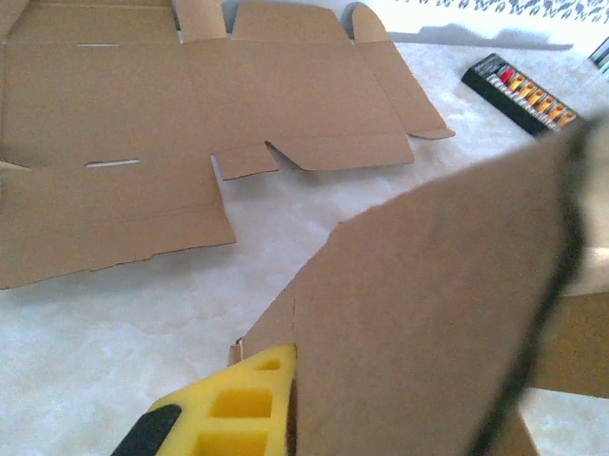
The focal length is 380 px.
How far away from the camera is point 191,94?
344 mm

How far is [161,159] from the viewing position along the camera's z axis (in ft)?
0.992

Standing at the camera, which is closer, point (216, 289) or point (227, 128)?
point (216, 289)

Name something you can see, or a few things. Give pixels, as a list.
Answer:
- raised box panel [428,314]

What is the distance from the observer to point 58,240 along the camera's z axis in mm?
252

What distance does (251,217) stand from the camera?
0.968 feet

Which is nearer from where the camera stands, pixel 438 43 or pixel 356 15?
pixel 356 15

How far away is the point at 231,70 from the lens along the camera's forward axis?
0.369 metres

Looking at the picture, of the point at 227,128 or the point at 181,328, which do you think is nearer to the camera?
the point at 181,328

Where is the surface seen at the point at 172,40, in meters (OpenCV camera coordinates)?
(-0.126, -0.192, 0.374)

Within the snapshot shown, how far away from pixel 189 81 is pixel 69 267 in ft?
0.686

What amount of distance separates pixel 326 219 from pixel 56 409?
0.715 ft

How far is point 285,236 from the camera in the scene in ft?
0.962

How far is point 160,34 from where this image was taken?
1.228 ft

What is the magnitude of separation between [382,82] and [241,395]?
41.2 cm

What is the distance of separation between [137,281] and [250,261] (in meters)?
0.078

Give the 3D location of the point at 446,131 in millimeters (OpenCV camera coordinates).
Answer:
(157, -105, 394)

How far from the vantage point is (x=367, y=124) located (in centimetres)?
37.5
